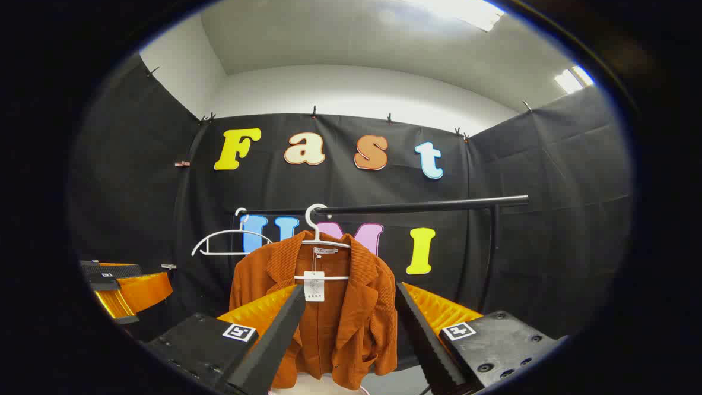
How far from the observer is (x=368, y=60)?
1.766 meters

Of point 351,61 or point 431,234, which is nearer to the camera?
point 431,234

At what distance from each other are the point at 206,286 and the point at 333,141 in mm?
1227

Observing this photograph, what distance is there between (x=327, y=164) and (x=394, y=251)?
626mm

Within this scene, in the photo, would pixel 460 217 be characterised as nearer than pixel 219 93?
Yes

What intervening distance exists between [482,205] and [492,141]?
121.0 cm

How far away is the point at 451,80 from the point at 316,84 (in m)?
1.938

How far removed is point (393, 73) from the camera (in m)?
1.877

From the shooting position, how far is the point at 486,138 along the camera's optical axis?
1.072 m

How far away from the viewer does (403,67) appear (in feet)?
6.111

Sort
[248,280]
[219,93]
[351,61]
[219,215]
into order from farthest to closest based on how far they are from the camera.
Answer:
[351,61]
[219,93]
[219,215]
[248,280]

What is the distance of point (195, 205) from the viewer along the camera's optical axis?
797 millimetres

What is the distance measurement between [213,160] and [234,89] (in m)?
1.199

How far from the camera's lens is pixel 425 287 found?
85.2 centimetres

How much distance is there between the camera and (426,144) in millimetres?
1154

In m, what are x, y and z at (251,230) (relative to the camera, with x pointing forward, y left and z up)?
(0.835, 0.494, -0.181)

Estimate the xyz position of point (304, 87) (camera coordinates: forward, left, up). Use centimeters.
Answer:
(162.6, 48.5, 131.4)

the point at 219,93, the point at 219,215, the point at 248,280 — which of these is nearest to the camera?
the point at 248,280

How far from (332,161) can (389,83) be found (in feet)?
5.253

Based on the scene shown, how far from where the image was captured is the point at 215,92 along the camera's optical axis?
1.261 m

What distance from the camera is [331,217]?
904mm

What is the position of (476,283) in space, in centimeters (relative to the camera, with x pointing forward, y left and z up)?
(81.9, -73.9, -56.0)
